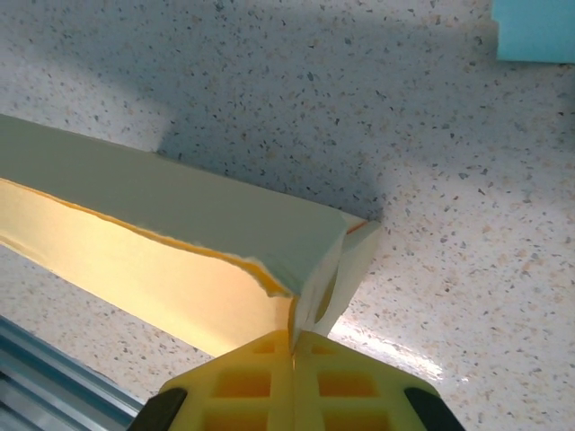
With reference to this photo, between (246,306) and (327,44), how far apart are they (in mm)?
156

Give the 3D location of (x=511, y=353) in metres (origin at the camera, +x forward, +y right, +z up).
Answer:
(0.182, 0.116, -0.070)

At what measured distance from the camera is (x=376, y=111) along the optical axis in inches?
7.39

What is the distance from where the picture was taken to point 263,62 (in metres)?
0.203

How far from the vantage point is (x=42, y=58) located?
254 millimetres

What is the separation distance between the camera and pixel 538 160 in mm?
167

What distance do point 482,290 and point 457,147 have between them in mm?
75

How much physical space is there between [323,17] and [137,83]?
12.8cm

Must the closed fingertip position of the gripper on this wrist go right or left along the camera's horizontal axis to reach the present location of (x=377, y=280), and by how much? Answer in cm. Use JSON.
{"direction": "right", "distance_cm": 4.9}

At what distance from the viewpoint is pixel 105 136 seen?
245mm

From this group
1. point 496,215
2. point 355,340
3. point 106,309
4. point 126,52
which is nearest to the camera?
point 496,215

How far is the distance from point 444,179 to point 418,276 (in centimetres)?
5.4

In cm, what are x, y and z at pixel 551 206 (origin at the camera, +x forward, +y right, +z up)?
(16.8, 12.7, 0.6)

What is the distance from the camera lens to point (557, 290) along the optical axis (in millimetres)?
172

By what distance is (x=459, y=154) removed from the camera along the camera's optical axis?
17.8 centimetres

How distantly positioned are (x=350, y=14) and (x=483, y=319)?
6.93 inches

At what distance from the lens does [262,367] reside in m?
0.071

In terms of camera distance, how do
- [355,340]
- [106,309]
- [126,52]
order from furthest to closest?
1. [106,309]
2. [126,52]
3. [355,340]

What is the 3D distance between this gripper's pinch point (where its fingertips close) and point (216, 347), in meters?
0.033

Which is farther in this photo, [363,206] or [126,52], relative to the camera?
[126,52]

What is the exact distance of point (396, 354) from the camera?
201 mm

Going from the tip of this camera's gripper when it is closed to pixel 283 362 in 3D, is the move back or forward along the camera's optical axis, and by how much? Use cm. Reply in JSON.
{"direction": "back", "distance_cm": 2.0}

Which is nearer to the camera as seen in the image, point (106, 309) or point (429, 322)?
point (429, 322)

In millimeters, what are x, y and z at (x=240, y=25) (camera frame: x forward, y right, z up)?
(205, -28, 114)

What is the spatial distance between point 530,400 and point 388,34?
0.670ft

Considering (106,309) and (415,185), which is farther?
(106,309)

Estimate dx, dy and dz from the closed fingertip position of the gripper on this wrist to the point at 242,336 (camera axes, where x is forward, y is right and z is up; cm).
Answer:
(1.2, -1.5, 0.0)
